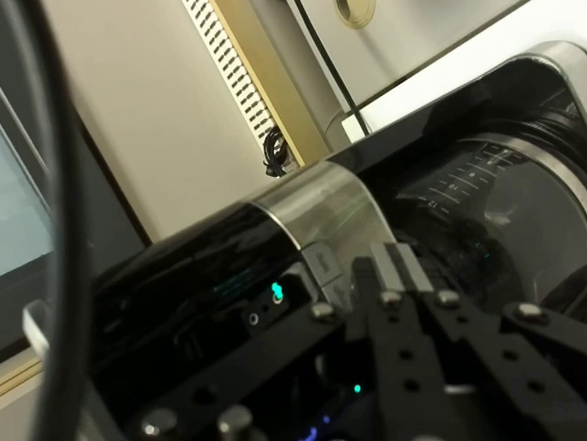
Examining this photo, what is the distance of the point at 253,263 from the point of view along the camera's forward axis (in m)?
0.179

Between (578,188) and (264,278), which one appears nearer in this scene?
(264,278)

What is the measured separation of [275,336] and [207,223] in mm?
89

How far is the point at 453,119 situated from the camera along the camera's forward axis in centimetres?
31.5

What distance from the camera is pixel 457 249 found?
0.847ft

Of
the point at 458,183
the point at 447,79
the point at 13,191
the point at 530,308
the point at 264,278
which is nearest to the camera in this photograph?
the point at 530,308

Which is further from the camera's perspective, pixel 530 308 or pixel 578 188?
pixel 578 188

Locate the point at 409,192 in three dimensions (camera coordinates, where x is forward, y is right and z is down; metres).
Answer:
(0.275, 0.067, -0.016)

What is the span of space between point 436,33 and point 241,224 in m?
0.427

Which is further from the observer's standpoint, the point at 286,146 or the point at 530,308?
the point at 286,146

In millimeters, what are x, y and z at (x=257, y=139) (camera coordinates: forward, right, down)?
(645, -48, -109)

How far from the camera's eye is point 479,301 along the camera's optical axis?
252mm

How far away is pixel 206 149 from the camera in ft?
2.027

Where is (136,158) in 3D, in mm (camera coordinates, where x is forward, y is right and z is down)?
(574, -186, -73)

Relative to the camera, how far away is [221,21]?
60.2 cm

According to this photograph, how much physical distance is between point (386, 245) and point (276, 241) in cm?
4.3

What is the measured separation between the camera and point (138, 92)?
1.947ft

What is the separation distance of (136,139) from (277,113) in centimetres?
17.3

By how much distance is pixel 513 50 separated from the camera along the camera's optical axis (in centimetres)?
34.7

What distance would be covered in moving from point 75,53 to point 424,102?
0.409 metres

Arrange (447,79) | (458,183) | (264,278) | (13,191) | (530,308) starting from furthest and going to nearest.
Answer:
(13,191)
(447,79)
(458,183)
(264,278)
(530,308)

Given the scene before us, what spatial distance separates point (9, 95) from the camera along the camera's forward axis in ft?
1.764

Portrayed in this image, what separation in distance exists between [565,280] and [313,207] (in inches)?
6.90
